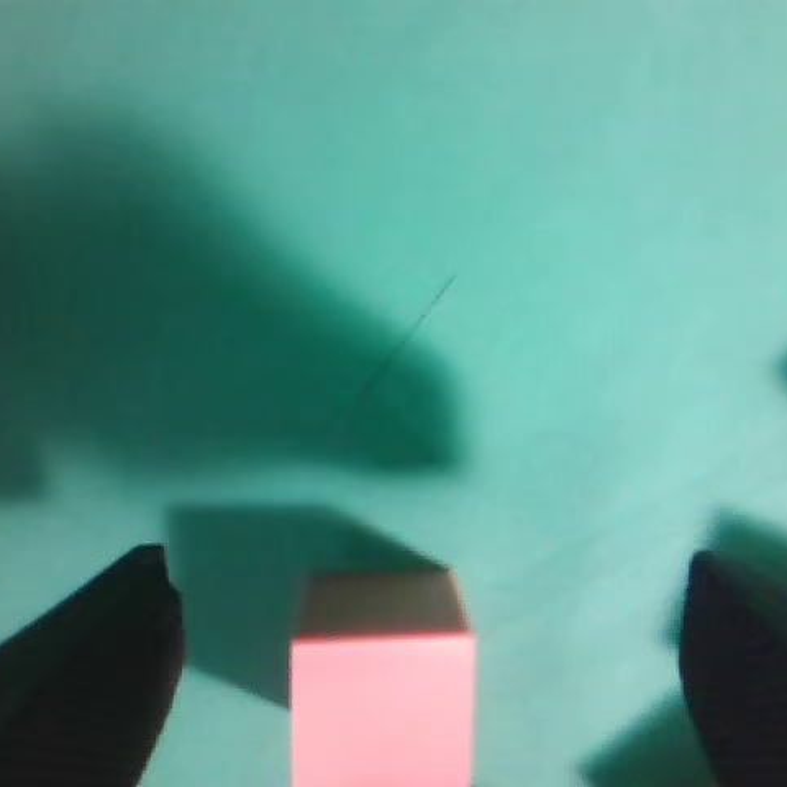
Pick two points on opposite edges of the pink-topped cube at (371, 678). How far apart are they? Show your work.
Actual size ≈ 2.9 cm
Edges: (291, 678), (474, 678)
Size in the image = 474 − 291 = 183 px
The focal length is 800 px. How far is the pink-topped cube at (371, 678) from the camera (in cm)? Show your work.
Distance = focal length × actual size / size in the image = 800 × 2.9 / 183 = 12.7 cm
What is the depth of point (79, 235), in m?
0.15
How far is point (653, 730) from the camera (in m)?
0.17
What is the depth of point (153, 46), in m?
0.15
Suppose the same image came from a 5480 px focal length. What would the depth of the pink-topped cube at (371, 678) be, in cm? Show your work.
Distance = focal length × actual size / size in the image = 5480 × 2.9 / 183 = 86.8 cm
